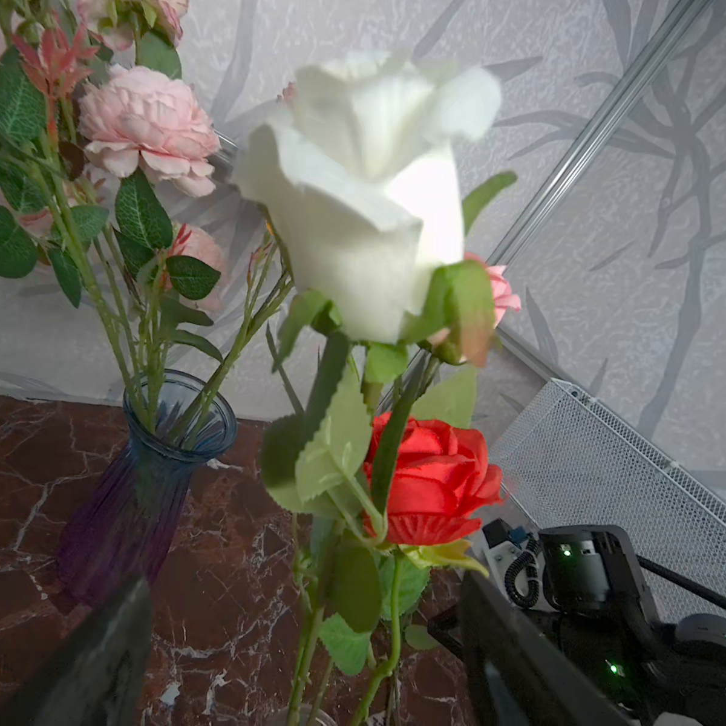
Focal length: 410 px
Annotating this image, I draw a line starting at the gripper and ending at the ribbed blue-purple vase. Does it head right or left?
left
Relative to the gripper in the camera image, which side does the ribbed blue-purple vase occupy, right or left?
left
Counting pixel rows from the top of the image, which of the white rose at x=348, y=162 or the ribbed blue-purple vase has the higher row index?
the ribbed blue-purple vase
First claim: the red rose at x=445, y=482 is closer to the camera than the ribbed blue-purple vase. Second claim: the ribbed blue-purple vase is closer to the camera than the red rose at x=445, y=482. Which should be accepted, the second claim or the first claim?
the first claim
